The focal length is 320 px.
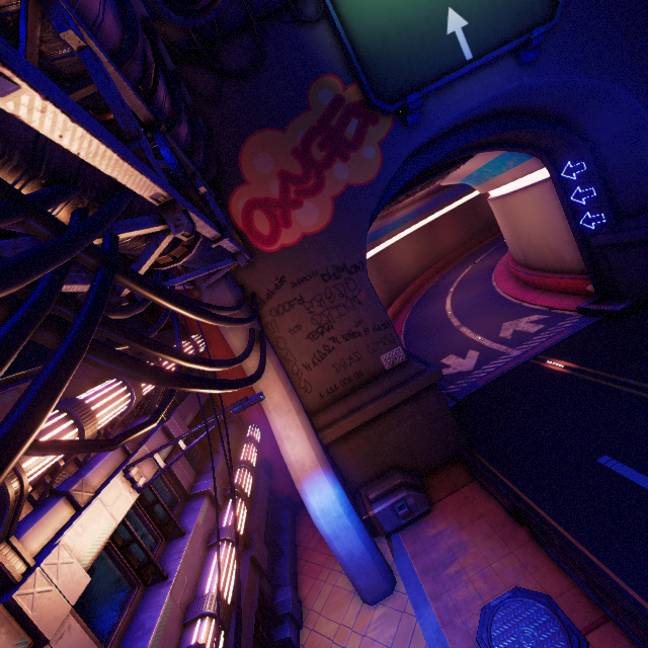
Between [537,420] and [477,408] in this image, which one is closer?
[537,420]

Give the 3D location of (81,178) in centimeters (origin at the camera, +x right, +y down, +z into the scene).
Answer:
(-212, -127, 283)

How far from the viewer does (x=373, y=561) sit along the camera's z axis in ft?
30.8

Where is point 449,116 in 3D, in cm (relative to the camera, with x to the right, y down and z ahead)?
(466, -771, 1207)

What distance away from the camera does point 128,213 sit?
3729 mm

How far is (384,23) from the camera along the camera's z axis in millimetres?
10852

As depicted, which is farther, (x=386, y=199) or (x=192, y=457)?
(x=386, y=199)

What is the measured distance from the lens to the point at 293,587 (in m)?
11.1

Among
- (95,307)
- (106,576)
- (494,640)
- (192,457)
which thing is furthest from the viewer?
(192,457)

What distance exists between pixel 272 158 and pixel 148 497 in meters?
11.1

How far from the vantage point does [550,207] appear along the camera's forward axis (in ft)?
66.6

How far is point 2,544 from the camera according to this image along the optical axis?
420cm

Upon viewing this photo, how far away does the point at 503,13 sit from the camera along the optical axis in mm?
11250

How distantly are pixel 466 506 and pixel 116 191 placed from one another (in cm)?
1283

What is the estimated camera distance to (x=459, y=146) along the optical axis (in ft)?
48.5

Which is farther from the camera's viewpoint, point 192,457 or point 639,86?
point 639,86

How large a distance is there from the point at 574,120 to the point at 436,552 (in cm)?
1900

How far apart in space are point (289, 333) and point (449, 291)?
31.1 m

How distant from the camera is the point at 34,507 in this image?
17.0ft

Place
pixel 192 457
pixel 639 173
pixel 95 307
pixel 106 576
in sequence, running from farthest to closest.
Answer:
pixel 639 173 → pixel 192 457 → pixel 106 576 → pixel 95 307

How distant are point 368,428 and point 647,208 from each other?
16.2 meters

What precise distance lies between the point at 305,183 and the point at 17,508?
439 inches

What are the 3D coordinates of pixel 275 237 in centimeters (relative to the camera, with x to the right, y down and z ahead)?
(-176, -317, 1186)
